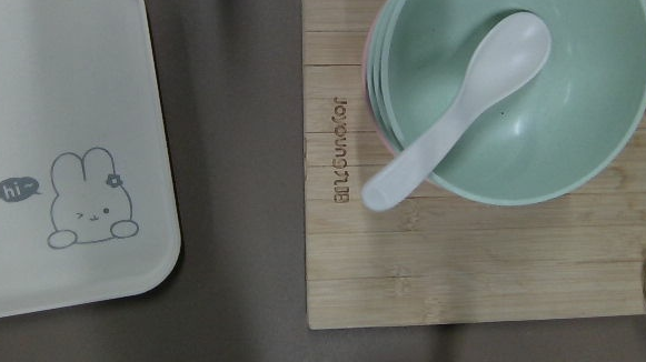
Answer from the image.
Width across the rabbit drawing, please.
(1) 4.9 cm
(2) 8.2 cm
(1)
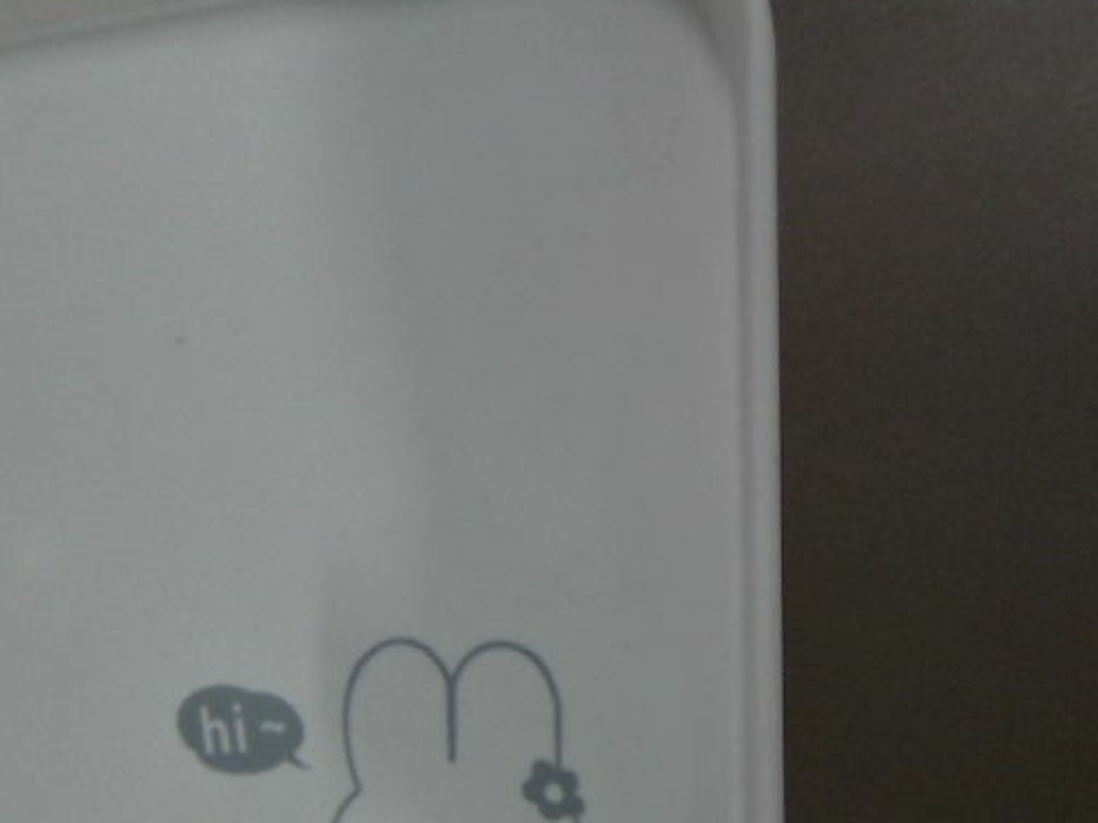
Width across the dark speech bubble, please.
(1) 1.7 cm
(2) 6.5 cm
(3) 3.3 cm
(1)
